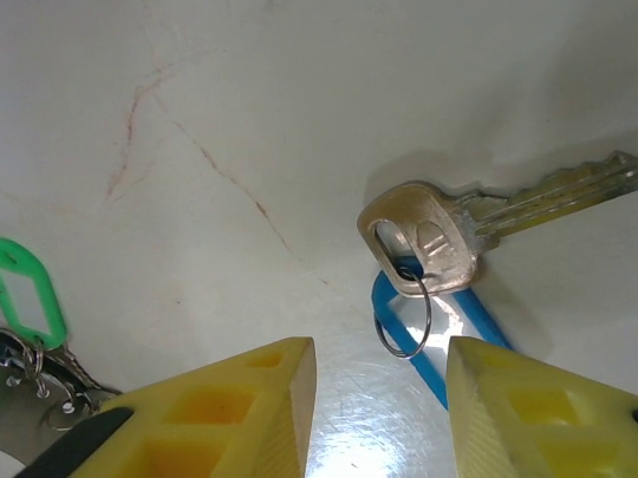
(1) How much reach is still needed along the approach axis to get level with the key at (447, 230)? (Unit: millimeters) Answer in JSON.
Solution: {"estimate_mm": 9}
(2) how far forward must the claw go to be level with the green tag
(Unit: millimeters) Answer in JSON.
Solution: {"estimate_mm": 52}
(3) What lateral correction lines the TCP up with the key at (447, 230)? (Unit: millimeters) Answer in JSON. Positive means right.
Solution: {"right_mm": 12}
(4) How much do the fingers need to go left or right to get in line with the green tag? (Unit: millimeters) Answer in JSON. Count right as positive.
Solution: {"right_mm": -116}
